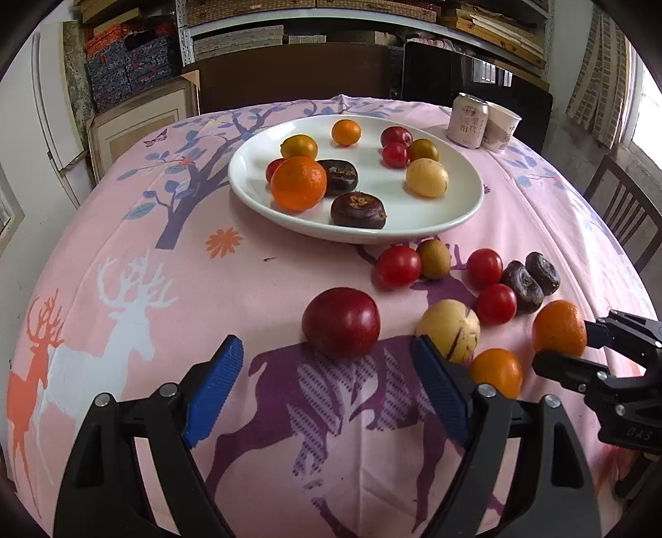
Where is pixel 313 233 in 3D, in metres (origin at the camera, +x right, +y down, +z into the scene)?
(-0.009, -0.026, 0.166)

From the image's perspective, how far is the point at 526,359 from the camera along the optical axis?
134 mm

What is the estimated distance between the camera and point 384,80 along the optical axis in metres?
0.851

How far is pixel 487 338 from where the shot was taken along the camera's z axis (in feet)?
0.483

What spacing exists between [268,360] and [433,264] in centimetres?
12.3

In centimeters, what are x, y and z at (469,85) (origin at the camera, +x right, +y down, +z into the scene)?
(140.3, -184.7, 170.6)

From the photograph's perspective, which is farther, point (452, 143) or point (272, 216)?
point (452, 143)

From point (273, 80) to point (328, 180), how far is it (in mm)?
955

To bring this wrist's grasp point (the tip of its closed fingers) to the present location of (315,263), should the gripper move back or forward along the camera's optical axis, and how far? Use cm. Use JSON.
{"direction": "forward", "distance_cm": 5.3}

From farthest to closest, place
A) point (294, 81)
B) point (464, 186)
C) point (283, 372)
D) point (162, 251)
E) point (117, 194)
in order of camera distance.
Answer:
1. point (294, 81)
2. point (117, 194)
3. point (464, 186)
4. point (162, 251)
5. point (283, 372)

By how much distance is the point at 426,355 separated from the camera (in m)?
0.100

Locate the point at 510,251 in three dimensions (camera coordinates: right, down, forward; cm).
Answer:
(17.6, -2.0, 19.8)

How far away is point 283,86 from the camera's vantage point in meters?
0.837

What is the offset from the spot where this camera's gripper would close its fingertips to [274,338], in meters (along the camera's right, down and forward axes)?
(-0.032, 0.005, 0.019)

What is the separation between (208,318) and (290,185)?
0.369 feet

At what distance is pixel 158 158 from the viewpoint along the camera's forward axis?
0.318 meters

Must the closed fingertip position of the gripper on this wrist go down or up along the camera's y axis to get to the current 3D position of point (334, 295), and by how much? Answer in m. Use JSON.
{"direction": "up", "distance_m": 0.023}

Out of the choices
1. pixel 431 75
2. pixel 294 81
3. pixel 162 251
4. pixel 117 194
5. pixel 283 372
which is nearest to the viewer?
pixel 283 372

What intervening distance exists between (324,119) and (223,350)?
32.3cm

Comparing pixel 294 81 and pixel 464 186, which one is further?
pixel 294 81

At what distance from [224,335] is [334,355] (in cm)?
7.4

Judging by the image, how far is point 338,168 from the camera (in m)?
0.220

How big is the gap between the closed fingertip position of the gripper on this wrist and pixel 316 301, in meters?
0.021

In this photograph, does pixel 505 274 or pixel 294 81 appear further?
pixel 294 81

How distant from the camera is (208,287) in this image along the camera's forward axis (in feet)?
0.558

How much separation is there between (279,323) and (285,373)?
3.3cm

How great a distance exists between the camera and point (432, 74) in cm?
190.4
